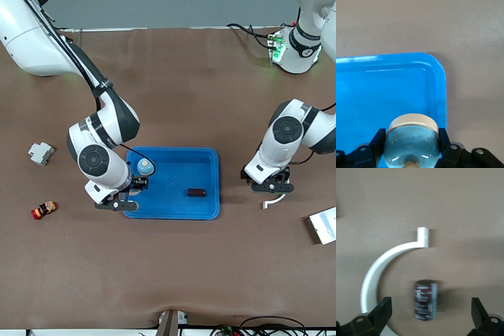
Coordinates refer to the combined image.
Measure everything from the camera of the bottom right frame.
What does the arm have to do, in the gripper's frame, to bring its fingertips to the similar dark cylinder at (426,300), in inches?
left 0.3 inches, up 0.1 inches, forward 0.2 inches
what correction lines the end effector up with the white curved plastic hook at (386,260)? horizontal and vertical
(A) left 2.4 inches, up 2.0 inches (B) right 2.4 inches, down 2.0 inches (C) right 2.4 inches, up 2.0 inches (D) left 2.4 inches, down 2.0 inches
A
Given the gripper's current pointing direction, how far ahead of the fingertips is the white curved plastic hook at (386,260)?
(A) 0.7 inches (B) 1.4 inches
A
